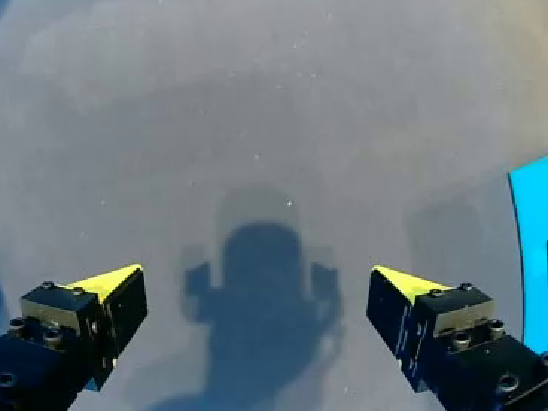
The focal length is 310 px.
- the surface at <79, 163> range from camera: 25.6 centimeters
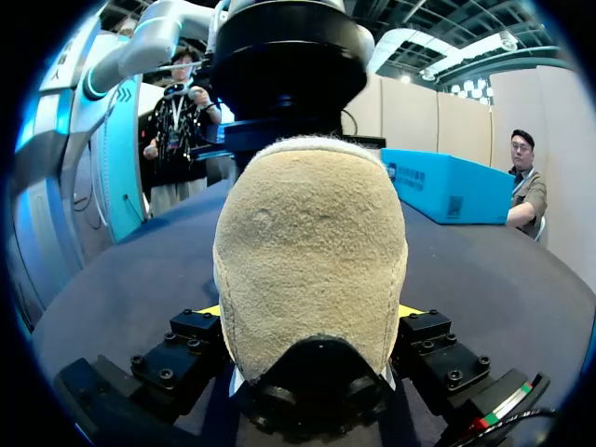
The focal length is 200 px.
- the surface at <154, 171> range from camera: 83.1 centimeters
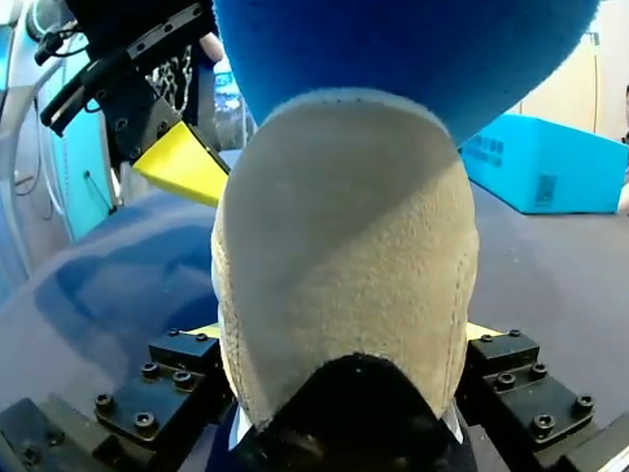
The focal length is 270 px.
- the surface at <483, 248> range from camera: 23.9 centimeters
